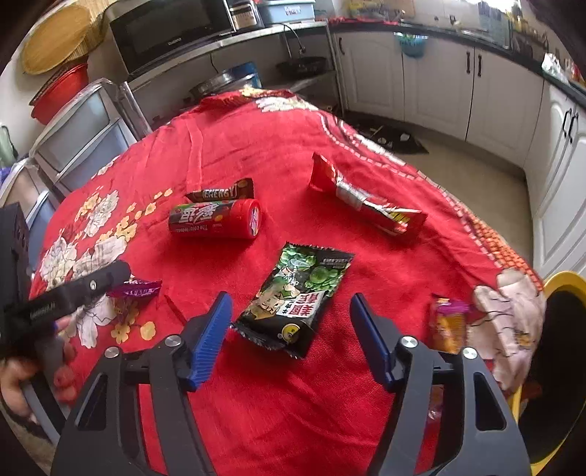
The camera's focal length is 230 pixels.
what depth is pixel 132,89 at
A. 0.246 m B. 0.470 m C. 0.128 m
B
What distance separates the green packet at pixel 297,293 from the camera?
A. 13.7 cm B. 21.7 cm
A
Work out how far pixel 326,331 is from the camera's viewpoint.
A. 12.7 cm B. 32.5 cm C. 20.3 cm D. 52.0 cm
A
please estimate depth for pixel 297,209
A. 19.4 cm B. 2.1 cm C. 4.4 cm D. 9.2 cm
A
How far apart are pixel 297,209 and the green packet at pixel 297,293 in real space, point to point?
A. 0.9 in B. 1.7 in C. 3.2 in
C
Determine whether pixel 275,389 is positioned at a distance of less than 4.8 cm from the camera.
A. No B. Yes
A
